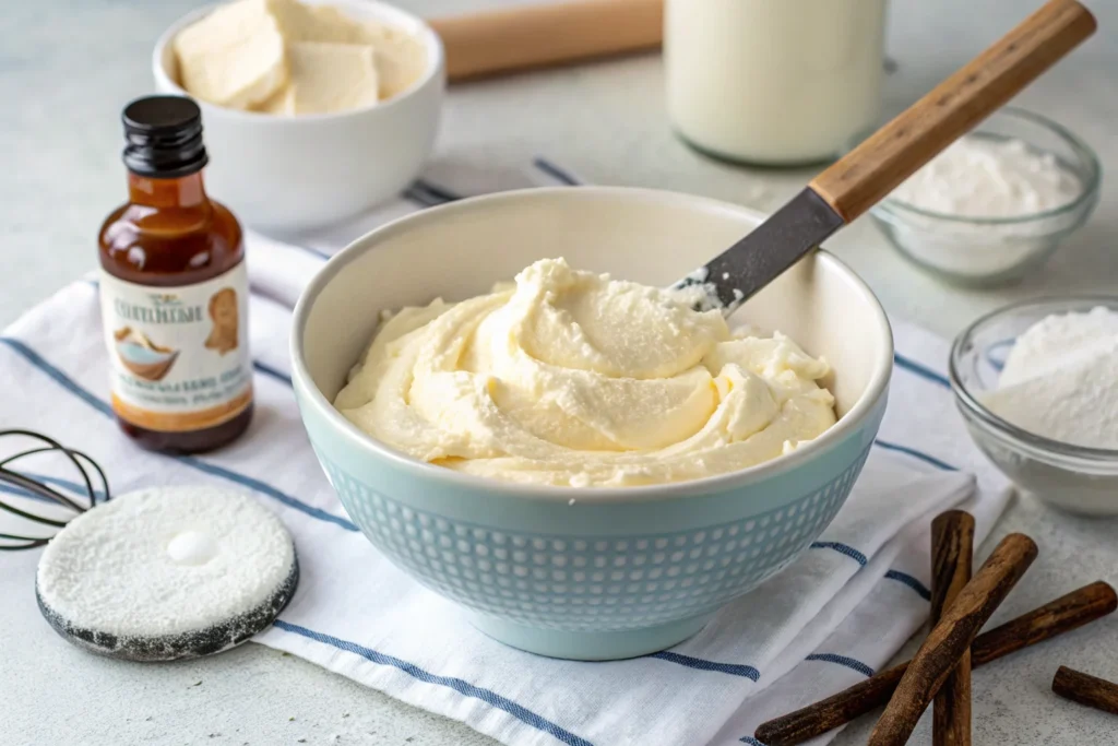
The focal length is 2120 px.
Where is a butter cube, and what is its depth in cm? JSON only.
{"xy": [331, 78], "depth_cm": 85.2}
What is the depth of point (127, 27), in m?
1.07
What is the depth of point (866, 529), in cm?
68.1
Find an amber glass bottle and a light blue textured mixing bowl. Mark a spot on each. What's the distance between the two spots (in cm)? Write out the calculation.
Amber glass bottle: at (173, 291), depth ≈ 70.1 cm
Light blue textured mixing bowl: at (587, 531), depth ≈ 57.5 cm
Offset across the image ≈ 15.2 cm
Depth offset = 70.1 − 57.5 = 12.6 cm
Total distance = √(offset across the image² + depth offset²) = √(15.2² + 12.6²) = 19.7 cm
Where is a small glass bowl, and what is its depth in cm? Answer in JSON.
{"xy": [997, 235], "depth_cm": 81.3}
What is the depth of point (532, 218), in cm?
71.0
